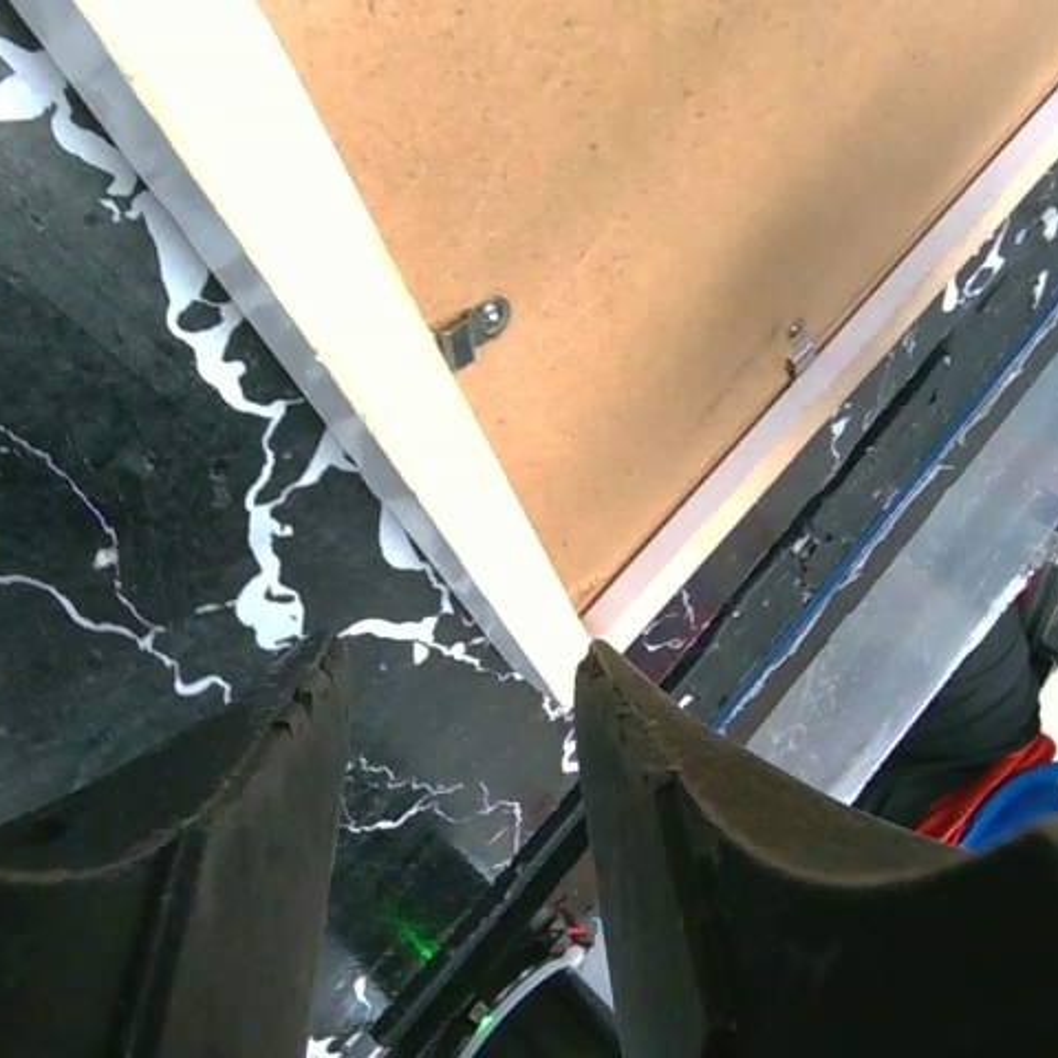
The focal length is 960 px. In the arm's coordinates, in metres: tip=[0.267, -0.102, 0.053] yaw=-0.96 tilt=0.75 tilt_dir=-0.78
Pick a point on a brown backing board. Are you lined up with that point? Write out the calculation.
Brown backing board: pixel (666, 166)
Where the gripper would land if it went straight down: (320, 535)
Offset right in the image ≈ 0.073 m
Offset up in the image ≈ 0.049 m
Image right, in the arm's axes = (cos(yaw), sin(yaw)) = (cos(-0.96), sin(-0.96)) = (0.574, -0.819)
Image up, in the arm's axes = (-sin(yaw), cos(yaw)) = (0.819, 0.574)
Move = offset right × image right + offset up × image up = 0.073 × (0.574, -0.819) + 0.049 × (0.819, 0.574) = (0.082, -0.032) m
Goal = tip + move = (0.267, -0.102) + (0.082, -0.032) = (0.349, -0.134) m
Distance to move = √(0.082² + (-0.032)²) = 0.088 m
Lined up (within 0.02 m)? 0.088 ≥ 0.02, so no
